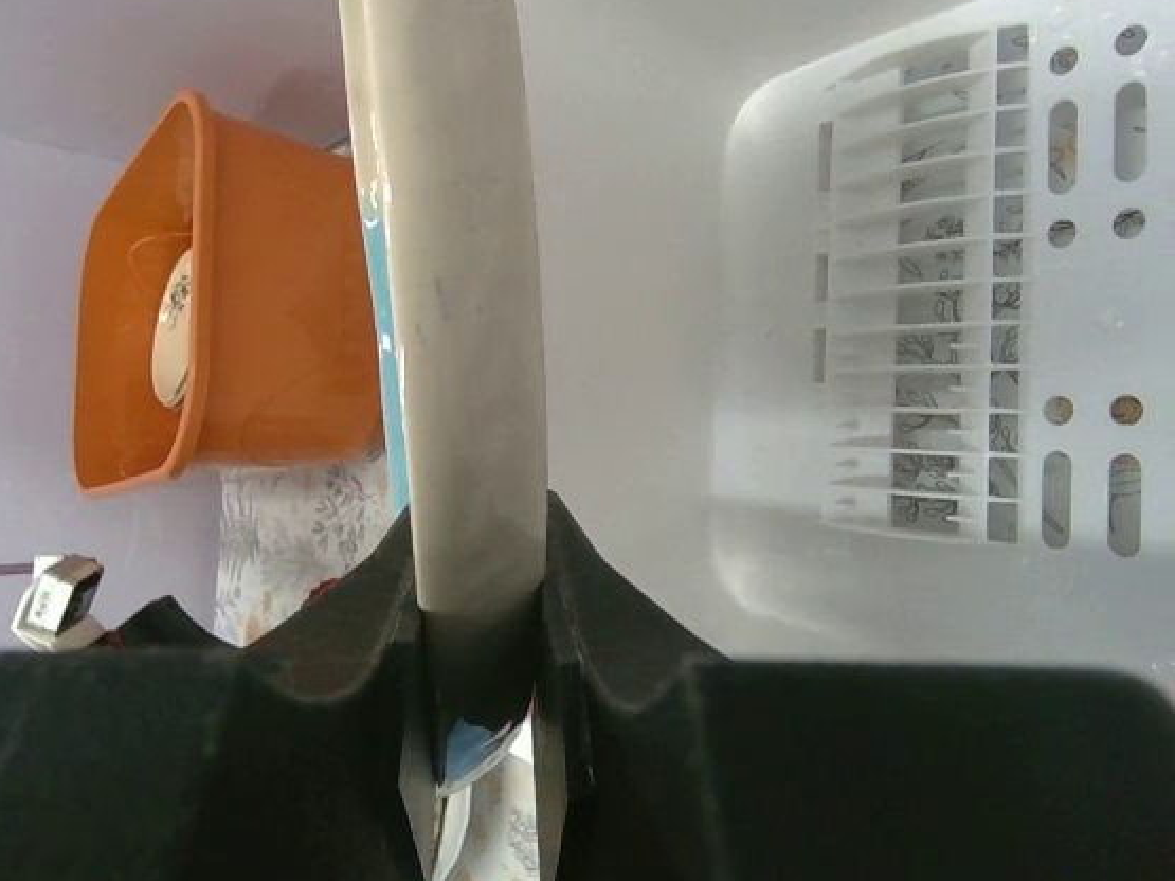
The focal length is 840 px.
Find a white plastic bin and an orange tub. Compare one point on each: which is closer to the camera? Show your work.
White plastic bin: at (852, 136), depth ≈ 31.9 cm
Orange tub: at (282, 380), depth ≈ 56.0 cm
Compare the depths: 31.9 < 56.0
Closer: white plastic bin
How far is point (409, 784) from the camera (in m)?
0.073
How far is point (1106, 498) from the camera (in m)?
0.249
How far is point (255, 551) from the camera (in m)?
0.854
